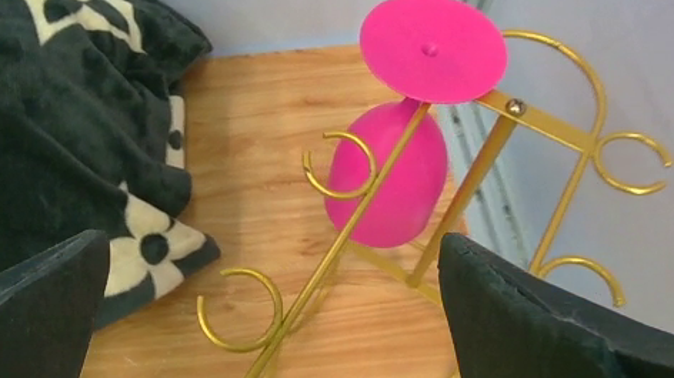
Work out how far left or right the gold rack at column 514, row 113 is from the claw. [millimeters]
right 113 millimeters
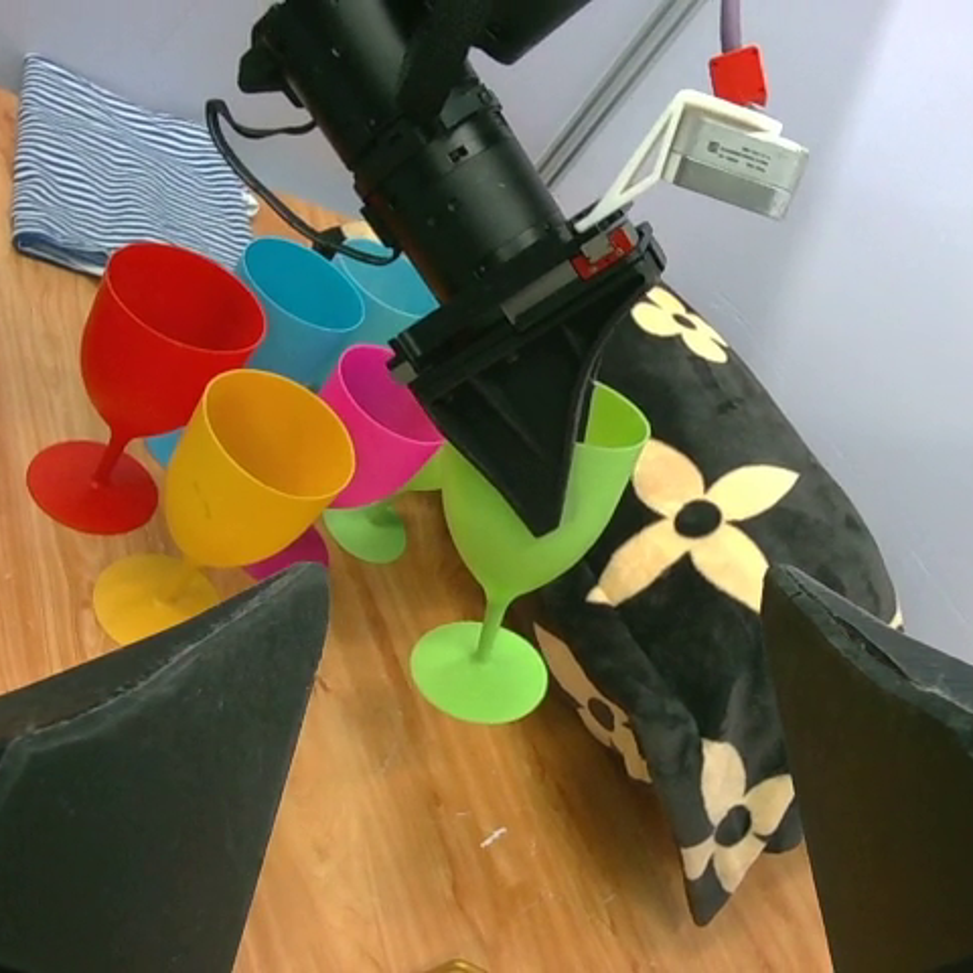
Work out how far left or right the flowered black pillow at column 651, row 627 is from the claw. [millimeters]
right 56 millimeters
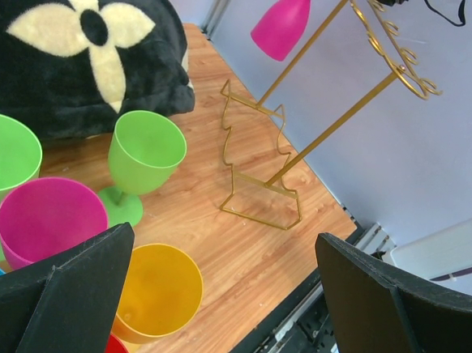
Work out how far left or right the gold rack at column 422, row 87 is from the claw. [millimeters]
right 252 millimeters
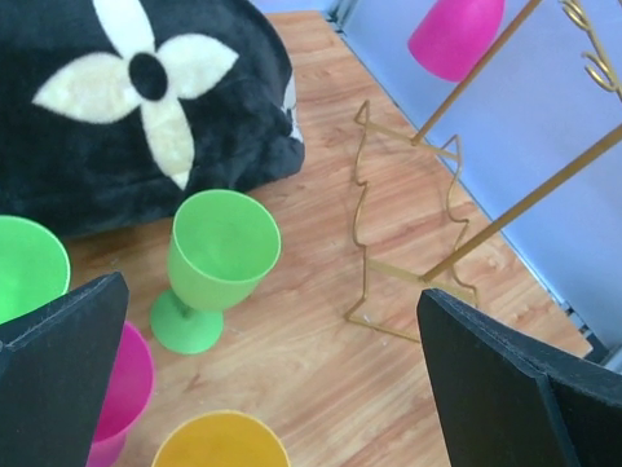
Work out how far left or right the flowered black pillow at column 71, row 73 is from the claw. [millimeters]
left 148 millimeters
